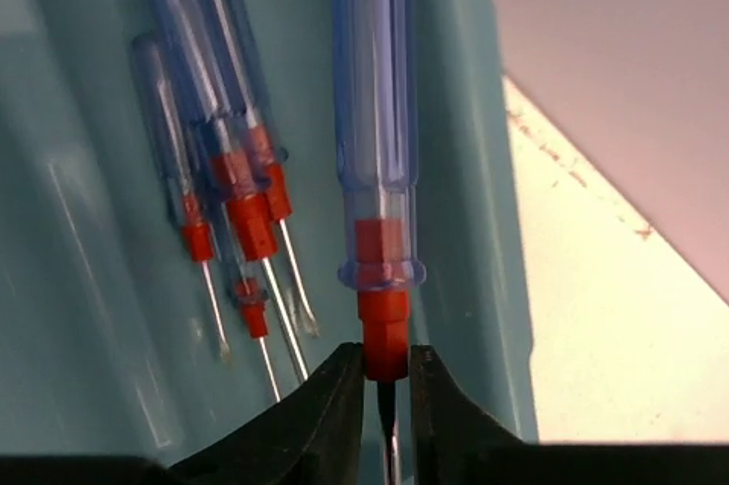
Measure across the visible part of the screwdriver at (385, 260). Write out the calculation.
True size ~ 1.6 cm
Edges: (345, 262), (417, 259)
Size in pixels = sqrt((417 - 345)**2 + (262 - 259)**2) = 72 px
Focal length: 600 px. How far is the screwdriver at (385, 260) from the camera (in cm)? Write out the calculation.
Depth = focal length * true size / size in pixels = 600 * 1.6 / 72 = 13.3 cm
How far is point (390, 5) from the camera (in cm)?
11.9
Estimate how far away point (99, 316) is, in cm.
20.1
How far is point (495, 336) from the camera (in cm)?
22.9
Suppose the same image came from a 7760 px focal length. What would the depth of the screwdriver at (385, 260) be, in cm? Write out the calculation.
Depth = focal length * true size / size in pixels = 7760 * 1.6 / 72 = 172.4 cm
